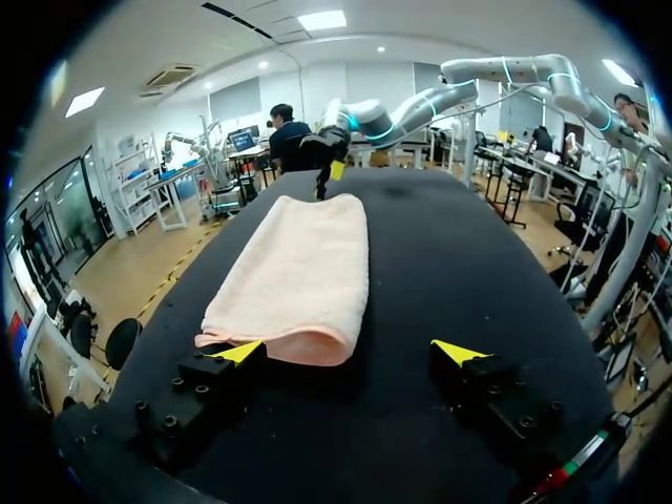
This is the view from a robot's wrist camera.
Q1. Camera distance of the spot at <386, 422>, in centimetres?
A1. 15.3

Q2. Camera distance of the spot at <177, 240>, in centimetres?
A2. 204.0

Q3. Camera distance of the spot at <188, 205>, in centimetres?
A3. 302.3

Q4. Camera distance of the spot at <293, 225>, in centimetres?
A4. 39.0

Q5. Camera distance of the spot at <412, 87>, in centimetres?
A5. 353.2

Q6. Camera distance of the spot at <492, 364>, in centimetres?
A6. 6.7

